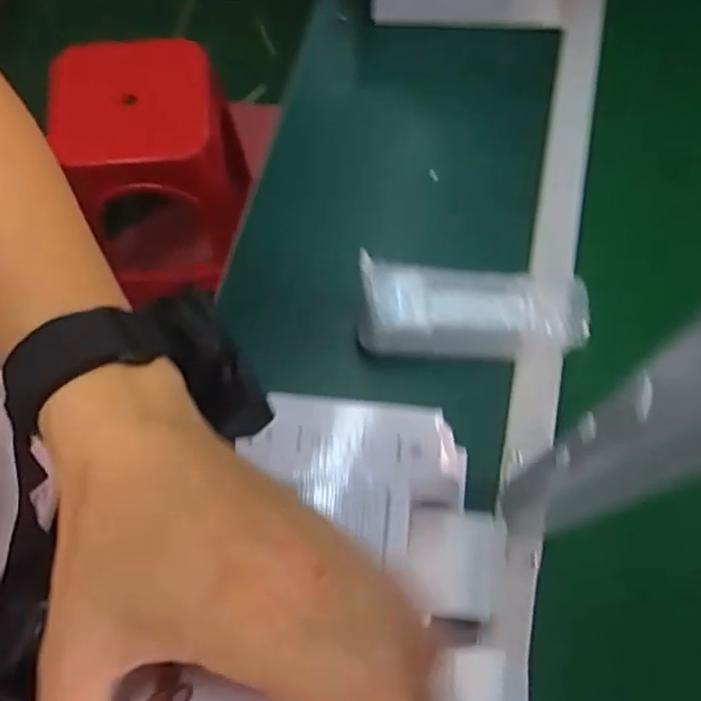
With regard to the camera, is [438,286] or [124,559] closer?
[124,559]

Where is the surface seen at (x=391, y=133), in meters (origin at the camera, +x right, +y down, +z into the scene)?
(0.053, -0.279, 0.837)

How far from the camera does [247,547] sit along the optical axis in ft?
0.62

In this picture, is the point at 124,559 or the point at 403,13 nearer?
the point at 124,559

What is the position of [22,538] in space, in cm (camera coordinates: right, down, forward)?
(-20.8, 11.9, 41.3)

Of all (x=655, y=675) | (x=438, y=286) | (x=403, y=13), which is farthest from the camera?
(x=403, y=13)

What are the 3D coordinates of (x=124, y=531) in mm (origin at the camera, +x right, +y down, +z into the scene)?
(-69, 55, 197)

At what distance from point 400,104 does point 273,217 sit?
0.22 metres

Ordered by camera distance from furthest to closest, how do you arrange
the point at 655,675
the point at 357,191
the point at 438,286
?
the point at 357,191 → the point at 655,675 → the point at 438,286

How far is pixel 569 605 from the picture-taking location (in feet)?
2.39

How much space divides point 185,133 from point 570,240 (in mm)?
695

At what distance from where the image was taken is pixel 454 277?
0.59 meters

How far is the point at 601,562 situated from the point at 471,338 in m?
0.31

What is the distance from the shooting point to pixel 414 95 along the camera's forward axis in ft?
2.71

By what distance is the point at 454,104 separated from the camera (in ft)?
2.69

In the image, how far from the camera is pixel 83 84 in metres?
1.13

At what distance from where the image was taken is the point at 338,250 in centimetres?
88.1

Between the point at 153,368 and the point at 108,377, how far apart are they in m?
0.02

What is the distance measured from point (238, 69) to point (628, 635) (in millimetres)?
1685

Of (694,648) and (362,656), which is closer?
(362,656)

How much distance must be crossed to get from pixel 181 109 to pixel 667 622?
3.458 ft

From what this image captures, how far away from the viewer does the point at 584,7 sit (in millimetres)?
727

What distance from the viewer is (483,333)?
58.9 cm
